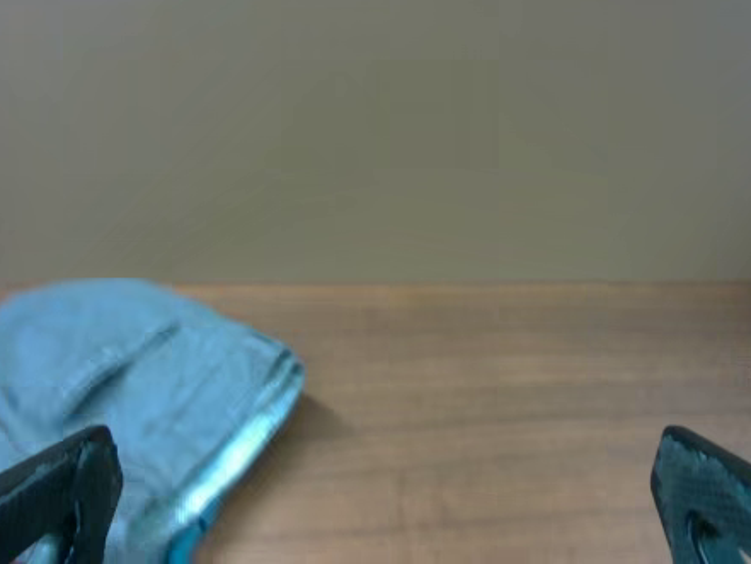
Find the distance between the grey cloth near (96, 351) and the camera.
44.3 cm, roughly.
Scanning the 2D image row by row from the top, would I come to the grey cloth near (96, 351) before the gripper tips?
Yes.
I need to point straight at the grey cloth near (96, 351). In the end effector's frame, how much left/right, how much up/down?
You'd move 23.7 cm to the left and 19.0 cm down.
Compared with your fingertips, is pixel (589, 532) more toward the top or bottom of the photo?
Pixel (589, 532) is nearer the bottom of the photo than the fingertips.
